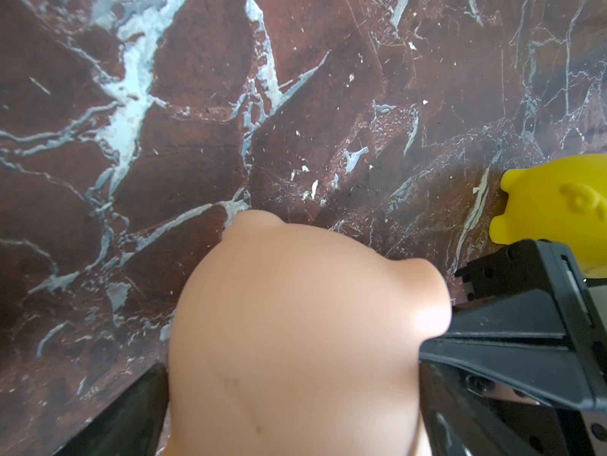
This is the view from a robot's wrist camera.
Query: Along the approach vector, what's the offset from the TCP to the yellow piggy bank? A rough figure will do. Write numbers in words.
Result: Twelve centimetres.
Query: Tell me whether the yellow piggy bank is left or right of the end effector.
Result: Right.
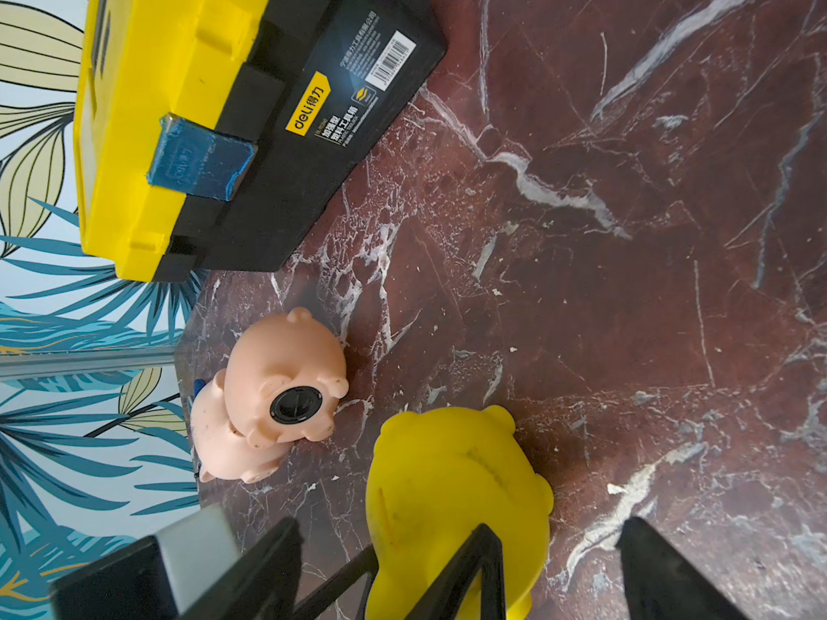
Query: Along the approach vector, what's the offset from the TCP to the pink piggy bank at (230, 459)? A rough figure will do. Write numbers in words.
Result: Twenty-two centimetres.
Query: Tell me whether the toolbox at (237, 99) is left or right of the end effector.
Result: Left.
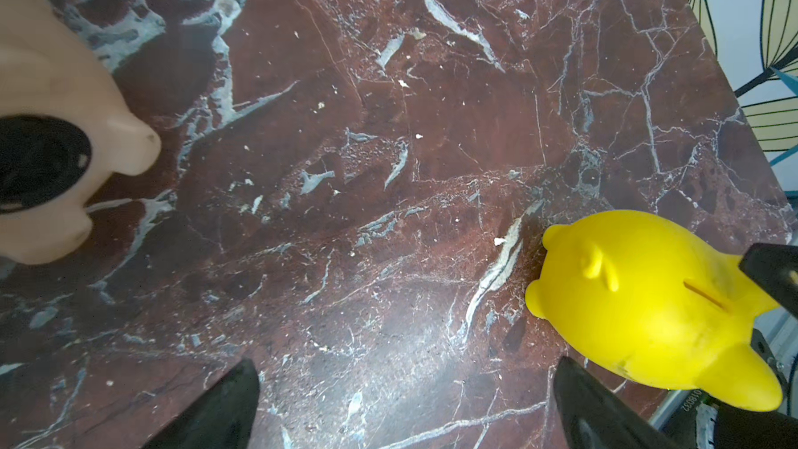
Query: Along the approach vector, what's the offset from the TCP to the yellow piggy bank? A rough figure will do. Write numbers in words.
Result: Six centimetres.
Query: Tell me whether the yellow piggy bank is left or right of the end effector.
Result: Right.
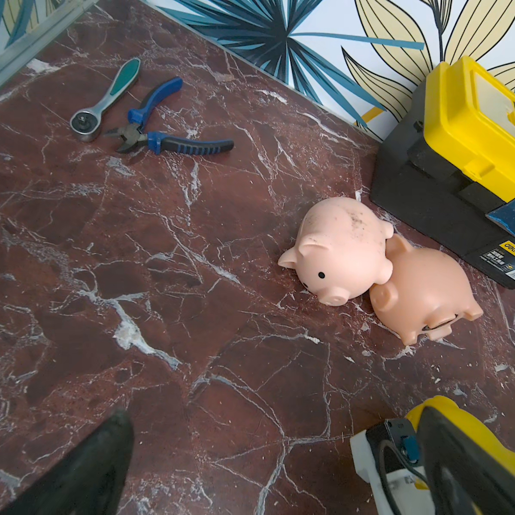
Query: Along the approach vector, what's the offset from the TCP to the pig at (336, 256)? A rough figure will do. Write numbers in words.
Result: Twenty centimetres.
Query: Tell me whether the pig at (336, 256) is left or right of the end effector.
Result: Right.
